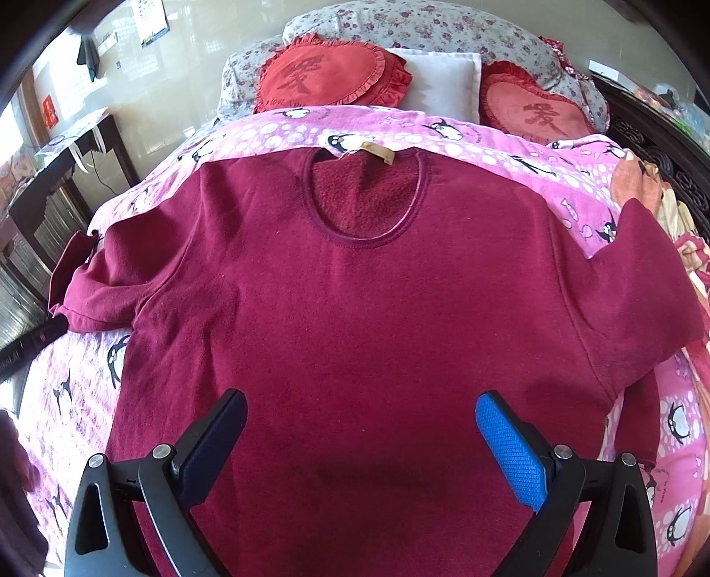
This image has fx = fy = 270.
From the pink penguin blanket @ 510,151 to point 245,203 it is 30.0 cm.
The image puts point 175,147 at a depth of 103.1 cm.
In camera coordinates, the pink penguin blanket @ 510,151 has a depth of 24.6 cm.
Weighing point 443,491 against the maroon sweatshirt @ 355,289 for camera distance, the nearer is point 443,491.
